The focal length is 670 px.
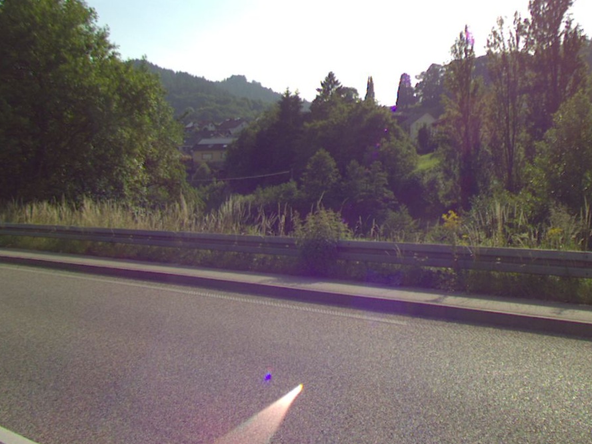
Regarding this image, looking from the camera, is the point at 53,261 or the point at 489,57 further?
the point at 489,57

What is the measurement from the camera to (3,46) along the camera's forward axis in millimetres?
23243

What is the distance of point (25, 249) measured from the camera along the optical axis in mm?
17154

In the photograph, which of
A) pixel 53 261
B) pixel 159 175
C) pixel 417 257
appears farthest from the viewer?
pixel 159 175

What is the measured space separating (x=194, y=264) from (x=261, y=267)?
1894 mm

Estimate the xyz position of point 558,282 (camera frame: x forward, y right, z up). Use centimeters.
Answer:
(794, 321, -72)

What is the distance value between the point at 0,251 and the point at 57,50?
7998 millimetres

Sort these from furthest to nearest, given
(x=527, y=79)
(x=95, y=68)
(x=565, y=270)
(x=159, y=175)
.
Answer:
(x=527, y=79) > (x=159, y=175) > (x=95, y=68) > (x=565, y=270)

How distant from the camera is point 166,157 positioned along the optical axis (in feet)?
114

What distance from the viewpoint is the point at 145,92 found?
24.5 m

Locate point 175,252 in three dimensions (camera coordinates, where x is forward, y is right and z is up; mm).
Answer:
(13391, -2330, -567)

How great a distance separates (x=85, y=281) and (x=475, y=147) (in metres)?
70.3

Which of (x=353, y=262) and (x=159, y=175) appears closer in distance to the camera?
(x=353, y=262)

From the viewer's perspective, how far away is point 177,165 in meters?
37.0

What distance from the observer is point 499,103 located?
237 ft

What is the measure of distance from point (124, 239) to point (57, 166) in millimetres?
9091

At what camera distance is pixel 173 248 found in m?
13.2

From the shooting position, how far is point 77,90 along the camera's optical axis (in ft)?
71.7

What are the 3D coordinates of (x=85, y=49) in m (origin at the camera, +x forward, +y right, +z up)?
(23.78, -7.37, 5.93)

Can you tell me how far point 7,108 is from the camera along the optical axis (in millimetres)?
22153

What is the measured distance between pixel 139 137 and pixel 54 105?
304cm

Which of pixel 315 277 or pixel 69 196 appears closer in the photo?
pixel 315 277

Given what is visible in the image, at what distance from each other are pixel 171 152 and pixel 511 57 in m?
50.7
